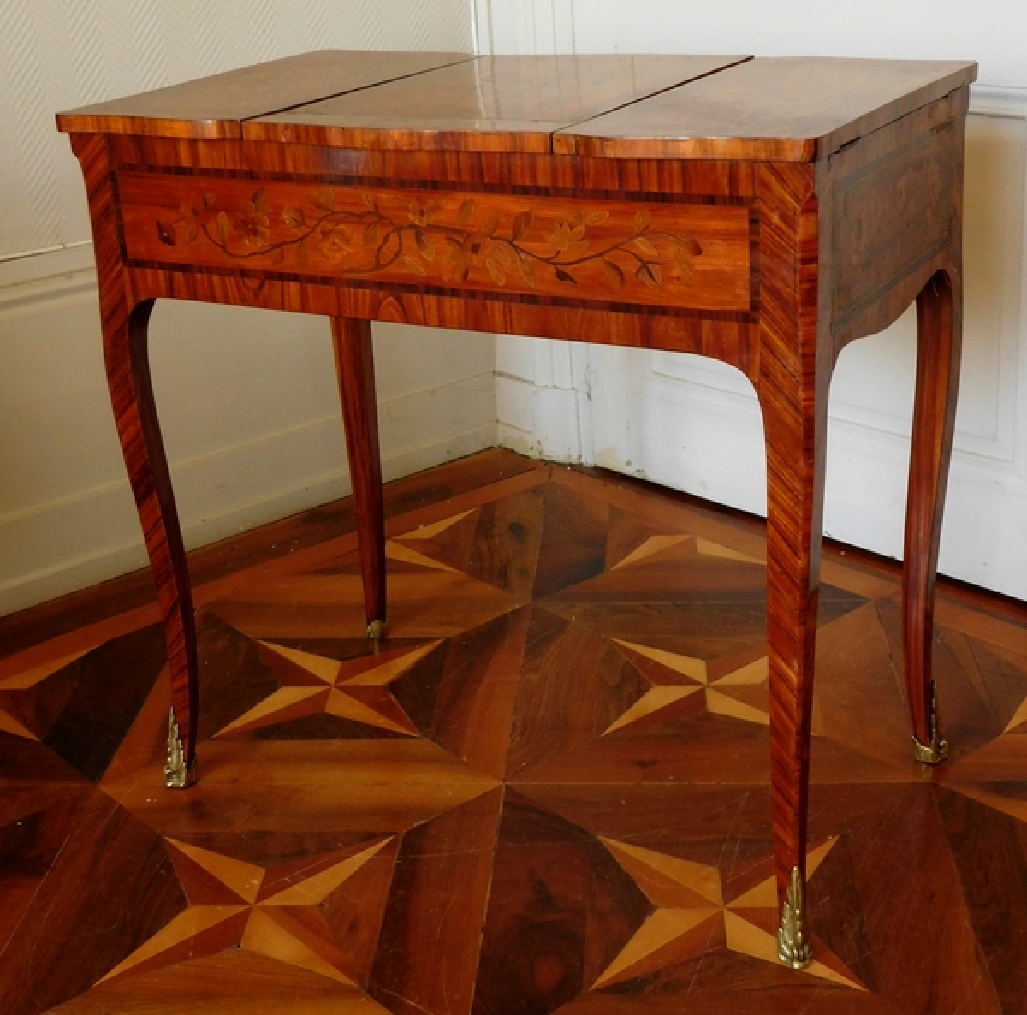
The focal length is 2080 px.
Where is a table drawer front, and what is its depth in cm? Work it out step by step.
Location: (447, 240)
Edge pixels: (124, 214), (745, 261)
Size in pixels = sqrt((745 - 124)**2 + (261 - 214)**2) = 623 px
Real size ~ 58.2 cm
Depth = focal length * real size / size in pixels = 2080 * 58.2 / 623 = 194.3 cm
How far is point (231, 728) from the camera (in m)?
2.508
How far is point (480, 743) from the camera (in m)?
2.425
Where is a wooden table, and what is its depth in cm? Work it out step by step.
Location: (558, 257)
Edge pixels: (86, 182), (955, 346)
Size in pixels = sqrt((955 - 86)**2 + (346 - 182)**2) = 884 px
Real size ~ 83.0 cm
Depth = focal length * real size / size in pixels = 2080 * 83.0 / 884 = 195.3 cm
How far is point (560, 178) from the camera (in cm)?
186.2
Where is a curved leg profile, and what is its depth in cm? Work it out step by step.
Location: (791, 629)
Edge pixels: (791, 377), (791, 962)
Size in pixels = 962 - 377 = 585 px
Real size ~ 53.3 cm
Depth = focal length * real size / size in pixels = 2080 * 53.3 / 585 = 189.5 cm
